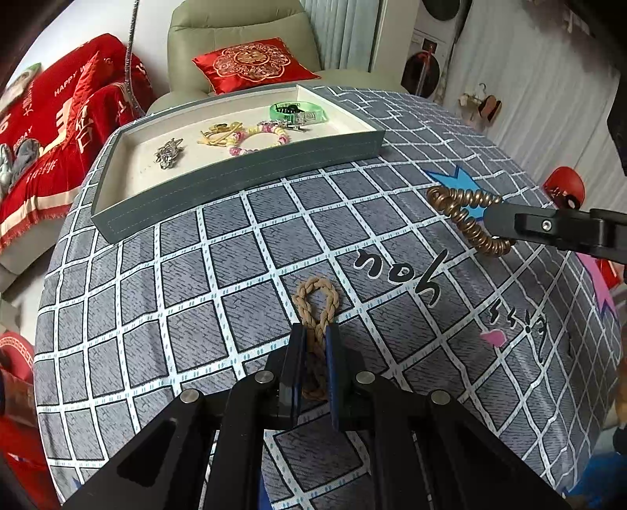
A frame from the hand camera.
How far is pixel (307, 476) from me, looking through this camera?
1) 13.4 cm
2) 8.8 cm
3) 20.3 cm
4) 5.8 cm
2
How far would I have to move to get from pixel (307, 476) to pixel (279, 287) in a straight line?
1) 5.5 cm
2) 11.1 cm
2
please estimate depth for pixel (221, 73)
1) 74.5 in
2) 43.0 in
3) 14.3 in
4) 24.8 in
4
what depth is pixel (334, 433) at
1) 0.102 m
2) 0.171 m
1
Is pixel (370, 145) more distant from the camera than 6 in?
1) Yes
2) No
1
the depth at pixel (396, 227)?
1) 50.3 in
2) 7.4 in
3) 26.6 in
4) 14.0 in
2
